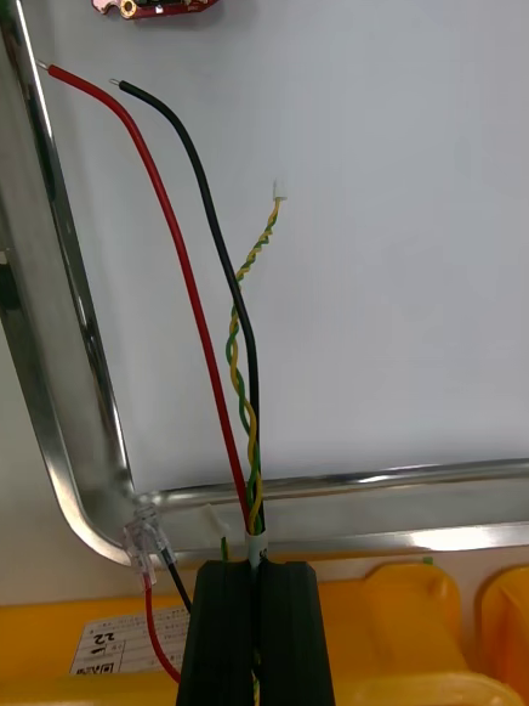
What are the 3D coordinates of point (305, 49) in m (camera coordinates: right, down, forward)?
(0.015, -0.112, 0.173)

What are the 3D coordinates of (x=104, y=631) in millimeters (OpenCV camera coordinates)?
(-81, 140, 242)

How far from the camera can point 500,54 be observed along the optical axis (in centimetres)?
17.0

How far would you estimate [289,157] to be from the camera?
0.185 m

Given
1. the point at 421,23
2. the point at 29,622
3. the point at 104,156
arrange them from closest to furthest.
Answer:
the point at 421,23, the point at 104,156, the point at 29,622

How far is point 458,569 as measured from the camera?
0.245m

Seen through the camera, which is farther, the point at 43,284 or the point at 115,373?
the point at 115,373

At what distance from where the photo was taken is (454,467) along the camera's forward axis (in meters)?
0.220

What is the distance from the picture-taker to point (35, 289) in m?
0.185

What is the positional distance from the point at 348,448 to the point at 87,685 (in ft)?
0.484

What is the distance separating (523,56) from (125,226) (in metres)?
0.163

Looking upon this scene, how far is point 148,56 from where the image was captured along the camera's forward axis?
177 mm

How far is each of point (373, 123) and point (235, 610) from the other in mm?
169

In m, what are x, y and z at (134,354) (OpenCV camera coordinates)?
(-0.059, 0.000, 0.215)

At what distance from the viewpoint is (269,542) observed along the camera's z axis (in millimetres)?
207

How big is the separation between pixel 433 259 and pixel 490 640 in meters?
0.199

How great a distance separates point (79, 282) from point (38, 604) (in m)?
0.190

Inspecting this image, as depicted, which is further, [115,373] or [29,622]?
[29,622]

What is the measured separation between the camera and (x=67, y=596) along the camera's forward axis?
0.266 m

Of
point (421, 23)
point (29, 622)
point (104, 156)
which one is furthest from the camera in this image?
point (29, 622)

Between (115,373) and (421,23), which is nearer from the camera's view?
(421,23)

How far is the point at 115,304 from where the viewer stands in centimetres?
20.8
